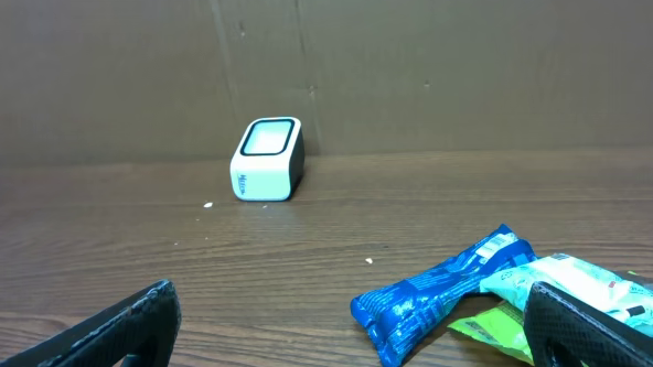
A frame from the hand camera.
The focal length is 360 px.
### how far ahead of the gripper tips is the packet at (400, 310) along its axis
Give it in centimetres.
Around 13.9 cm.

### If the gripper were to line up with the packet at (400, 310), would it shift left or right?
Right.

